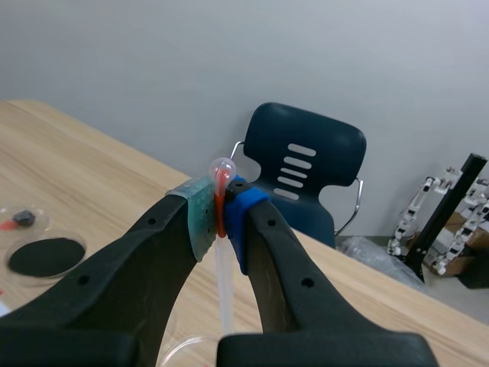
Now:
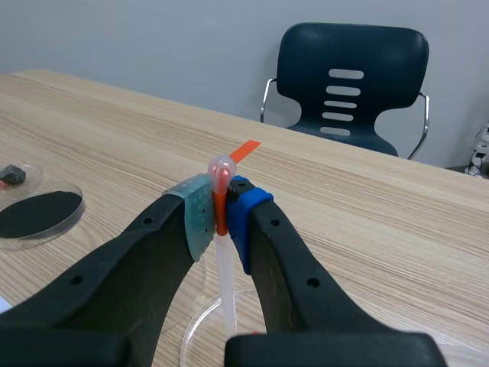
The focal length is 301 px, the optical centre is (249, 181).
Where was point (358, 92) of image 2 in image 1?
[309, 167]
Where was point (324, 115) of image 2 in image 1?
[279, 178]
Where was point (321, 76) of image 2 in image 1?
[281, 147]
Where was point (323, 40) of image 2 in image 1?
[287, 120]
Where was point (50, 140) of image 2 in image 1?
[52, 184]
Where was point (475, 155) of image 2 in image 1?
[397, 230]
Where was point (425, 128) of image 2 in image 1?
[356, 206]
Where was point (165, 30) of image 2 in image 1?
[155, 83]
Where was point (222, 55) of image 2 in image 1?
[201, 112]
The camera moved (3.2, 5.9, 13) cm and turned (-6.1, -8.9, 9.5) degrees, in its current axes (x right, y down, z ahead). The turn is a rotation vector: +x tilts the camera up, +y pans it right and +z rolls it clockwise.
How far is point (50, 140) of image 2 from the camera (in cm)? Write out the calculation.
Same point in image 1: (52, 184)
Lens distortion: small
Without the rotation = (52, 184) rotated by (6.1, 8.9, -9.5) degrees = (113, 179)
Shift in x = 113 - 50 = 63 px
Pixels from centre = 113 - 249 = -136 px
Depth = (focal length * move right - pixels from centre * move ahead) / shift = (301 * 3.2 - (-136) * 13) / 63 = (963.2 - (-1768)) / 63 = 2731.2 / 63 = 43.4 cm
